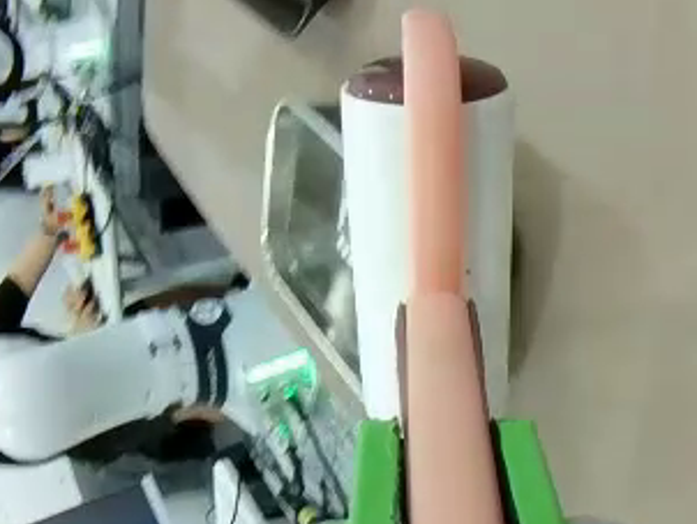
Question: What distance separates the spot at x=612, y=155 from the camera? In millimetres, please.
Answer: ~333 mm.

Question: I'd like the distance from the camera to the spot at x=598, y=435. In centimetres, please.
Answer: ~37.1 cm.

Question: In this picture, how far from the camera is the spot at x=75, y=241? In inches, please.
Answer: ~82.8 in.

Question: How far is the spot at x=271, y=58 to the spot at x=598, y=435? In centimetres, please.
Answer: ~38.9 cm.

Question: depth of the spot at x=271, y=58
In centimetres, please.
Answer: ~62.6 cm.

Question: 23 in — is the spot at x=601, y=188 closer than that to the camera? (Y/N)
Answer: Y.

